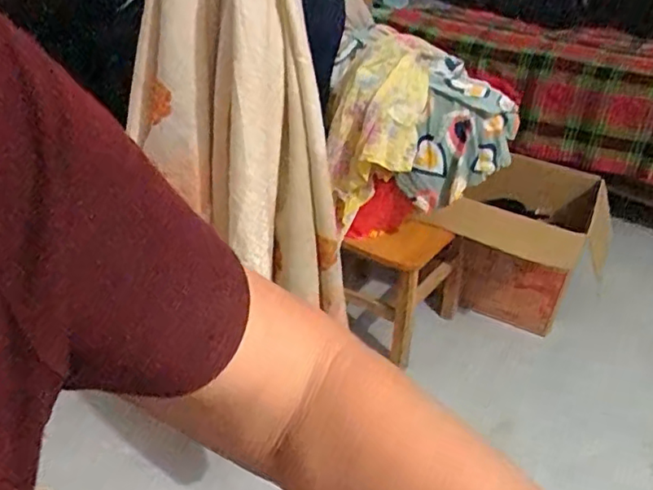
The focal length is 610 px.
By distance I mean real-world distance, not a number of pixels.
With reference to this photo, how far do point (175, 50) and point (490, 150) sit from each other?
23.88 inches

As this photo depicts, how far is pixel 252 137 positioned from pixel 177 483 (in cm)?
74.0

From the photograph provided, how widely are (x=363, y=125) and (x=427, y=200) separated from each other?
20.0 centimetres

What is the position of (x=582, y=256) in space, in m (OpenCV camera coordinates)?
(0.540, 0.025, 1.291)

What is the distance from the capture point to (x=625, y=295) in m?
1.32

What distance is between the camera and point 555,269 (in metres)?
1.28

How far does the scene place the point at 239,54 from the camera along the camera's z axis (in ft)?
2.20

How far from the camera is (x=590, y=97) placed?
4.924 feet

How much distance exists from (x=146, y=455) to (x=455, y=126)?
833 millimetres

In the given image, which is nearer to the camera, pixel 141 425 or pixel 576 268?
pixel 141 425

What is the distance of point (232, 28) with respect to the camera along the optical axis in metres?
0.66

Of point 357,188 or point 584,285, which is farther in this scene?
point 584,285

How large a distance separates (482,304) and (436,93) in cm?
62.1

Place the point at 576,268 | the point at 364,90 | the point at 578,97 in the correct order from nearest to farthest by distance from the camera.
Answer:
1. the point at 364,90
2. the point at 576,268
3. the point at 578,97

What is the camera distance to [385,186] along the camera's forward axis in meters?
1.17

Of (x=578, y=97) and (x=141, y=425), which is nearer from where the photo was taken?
(x=141, y=425)

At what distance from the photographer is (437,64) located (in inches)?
43.89

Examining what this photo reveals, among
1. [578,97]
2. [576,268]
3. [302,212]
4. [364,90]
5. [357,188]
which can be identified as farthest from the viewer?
[578,97]

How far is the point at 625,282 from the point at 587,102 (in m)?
0.47

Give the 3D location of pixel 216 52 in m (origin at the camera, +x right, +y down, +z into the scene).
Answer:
(-0.124, -0.217, 0.690)

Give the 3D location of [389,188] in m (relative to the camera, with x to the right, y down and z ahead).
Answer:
(0.121, -0.109, 1.175)

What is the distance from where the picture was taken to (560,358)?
141.1cm

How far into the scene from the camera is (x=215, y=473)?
1.13m
